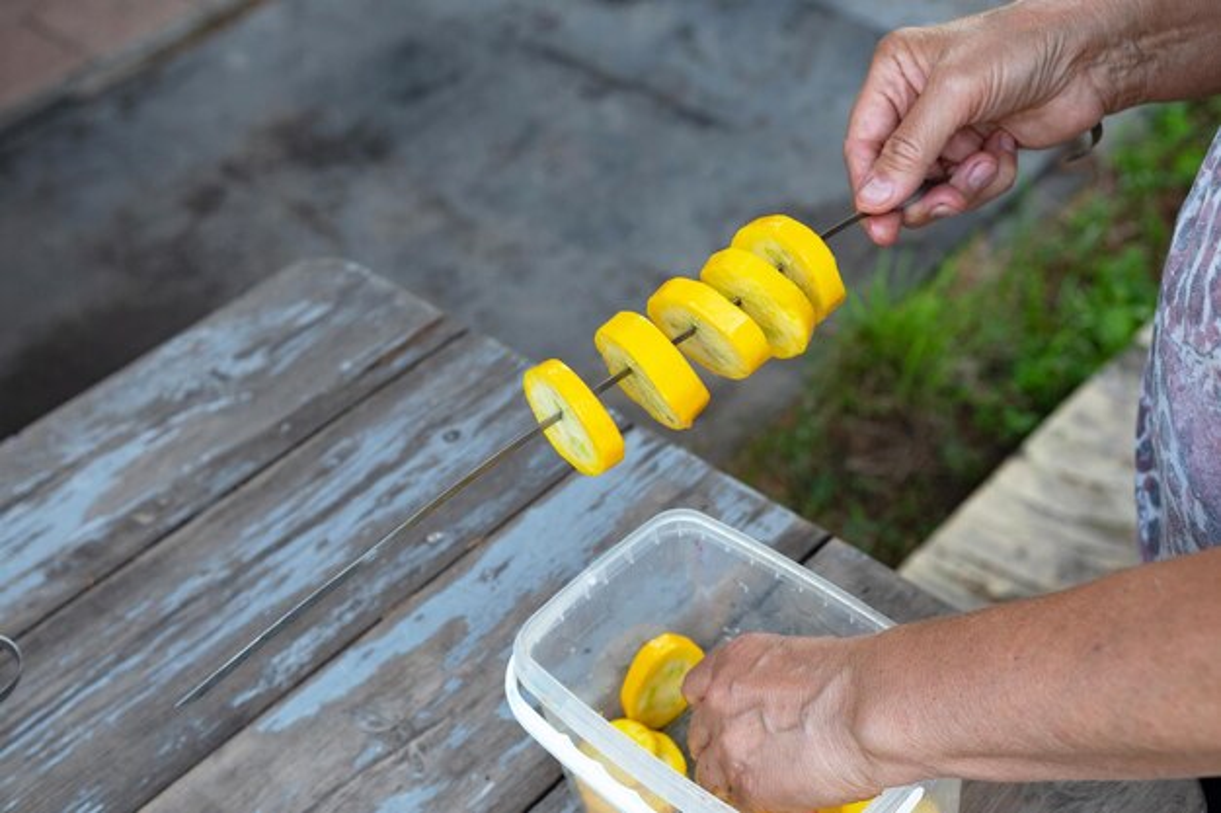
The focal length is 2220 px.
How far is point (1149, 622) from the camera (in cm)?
74.3
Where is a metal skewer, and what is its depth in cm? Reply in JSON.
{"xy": [420, 517], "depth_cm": 88.8}
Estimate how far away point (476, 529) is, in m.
1.007
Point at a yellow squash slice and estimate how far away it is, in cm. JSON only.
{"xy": [710, 328], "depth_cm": 90.2}
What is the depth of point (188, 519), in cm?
101.8
